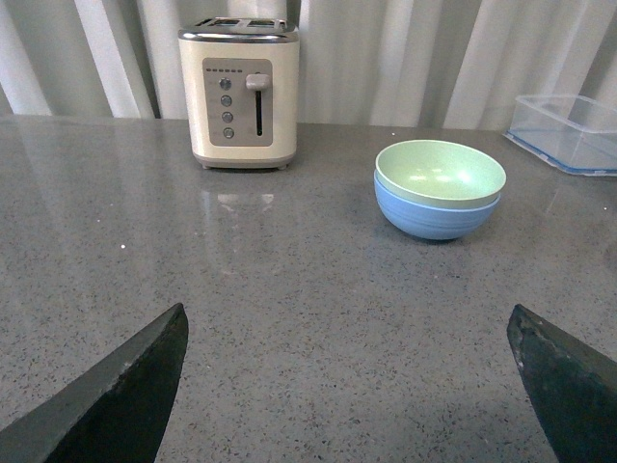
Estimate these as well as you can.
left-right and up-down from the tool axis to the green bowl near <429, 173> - 0.14 m right, 0.10 m down
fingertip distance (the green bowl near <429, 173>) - 0.42 m
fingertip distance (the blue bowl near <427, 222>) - 0.31 m
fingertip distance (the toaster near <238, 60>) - 0.44 m
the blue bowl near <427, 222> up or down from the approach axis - down
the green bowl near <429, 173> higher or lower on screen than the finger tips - higher
